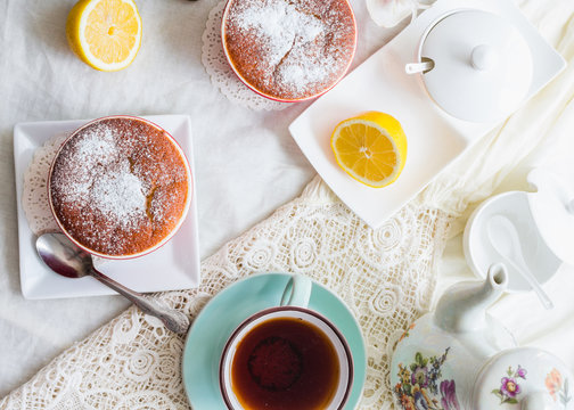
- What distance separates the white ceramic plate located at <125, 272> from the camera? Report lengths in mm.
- 686 mm
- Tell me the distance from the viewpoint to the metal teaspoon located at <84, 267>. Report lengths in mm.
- 675 mm
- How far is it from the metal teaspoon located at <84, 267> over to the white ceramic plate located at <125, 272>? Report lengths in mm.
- 33 mm
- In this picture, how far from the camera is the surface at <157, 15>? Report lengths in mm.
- 703 mm
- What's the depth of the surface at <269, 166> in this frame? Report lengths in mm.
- 711 mm
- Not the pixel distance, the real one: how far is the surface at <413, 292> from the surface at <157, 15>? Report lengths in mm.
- 312 mm
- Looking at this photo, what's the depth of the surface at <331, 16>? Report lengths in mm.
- 680 mm
